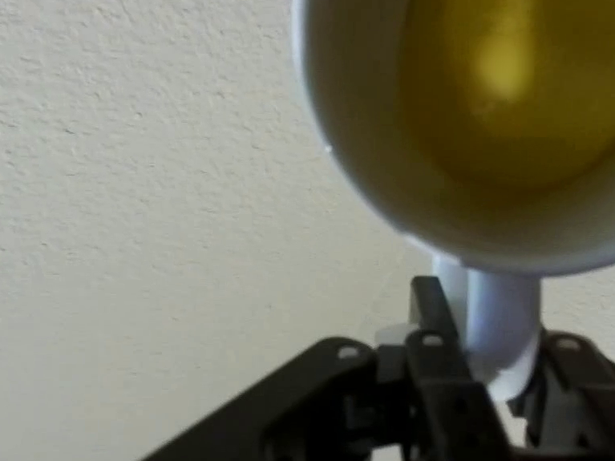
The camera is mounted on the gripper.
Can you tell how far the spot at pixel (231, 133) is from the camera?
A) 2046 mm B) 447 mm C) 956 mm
B
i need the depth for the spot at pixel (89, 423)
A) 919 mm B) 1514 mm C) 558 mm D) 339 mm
C
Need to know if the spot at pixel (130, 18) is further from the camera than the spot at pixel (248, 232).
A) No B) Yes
A
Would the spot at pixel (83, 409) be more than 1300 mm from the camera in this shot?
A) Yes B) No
B
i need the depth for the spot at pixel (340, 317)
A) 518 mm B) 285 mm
A
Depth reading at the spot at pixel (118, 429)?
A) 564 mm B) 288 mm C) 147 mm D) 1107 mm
A
